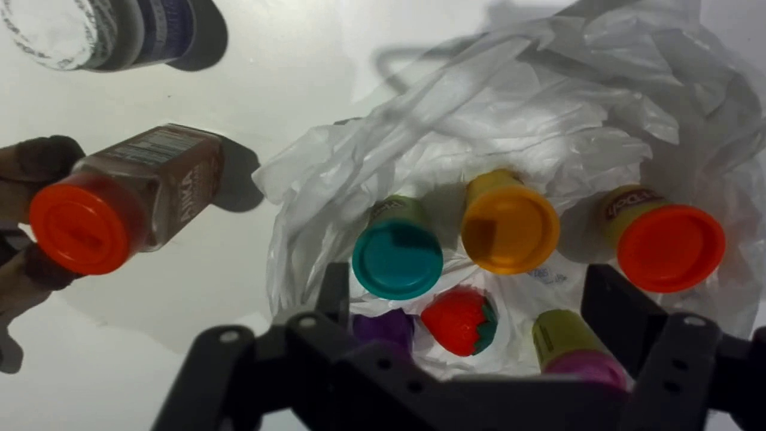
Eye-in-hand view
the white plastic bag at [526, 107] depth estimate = 24.3 centimetres
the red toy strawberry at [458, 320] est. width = 4.4 centimetres
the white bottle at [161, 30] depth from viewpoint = 21.4 centimetres
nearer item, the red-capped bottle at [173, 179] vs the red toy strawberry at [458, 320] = The red-capped bottle
